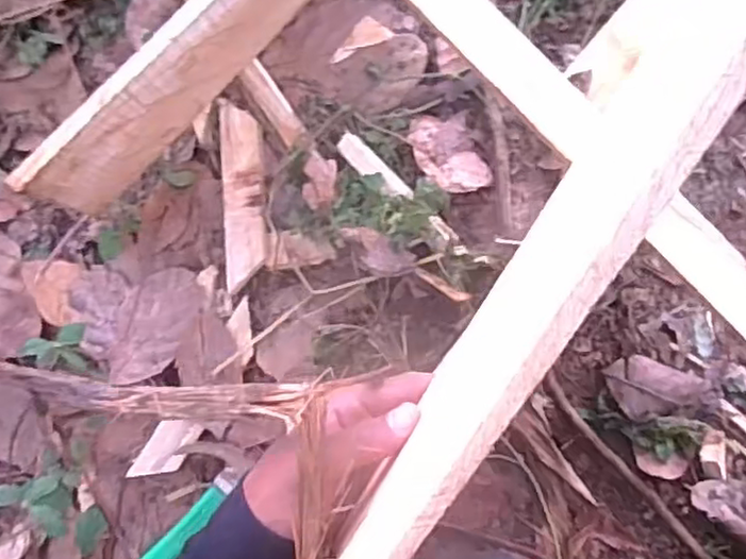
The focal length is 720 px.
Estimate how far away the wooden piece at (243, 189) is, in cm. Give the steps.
Endpoints: (228, 102), (236, 296)
True size: about 16.1 cm
Apparent size = sqrt((236 - 228)^2 + (296 - 102)^2) = 194 px
Depth = focal length * true size / apparent size = 720 * 16.1 / 194 = 59.8 cm
